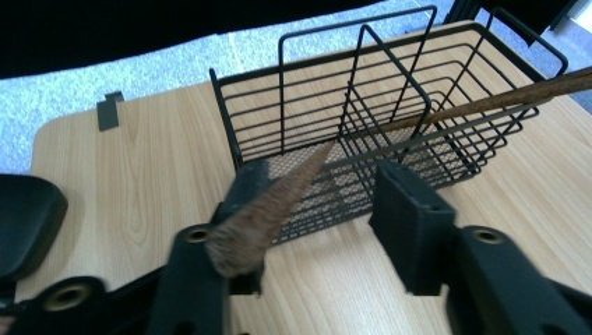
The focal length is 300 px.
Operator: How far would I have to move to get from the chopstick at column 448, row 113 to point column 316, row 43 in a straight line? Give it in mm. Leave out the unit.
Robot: 1301
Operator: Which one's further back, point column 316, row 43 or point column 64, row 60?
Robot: point column 316, row 43
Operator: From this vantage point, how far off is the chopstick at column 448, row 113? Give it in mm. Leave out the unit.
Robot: 221
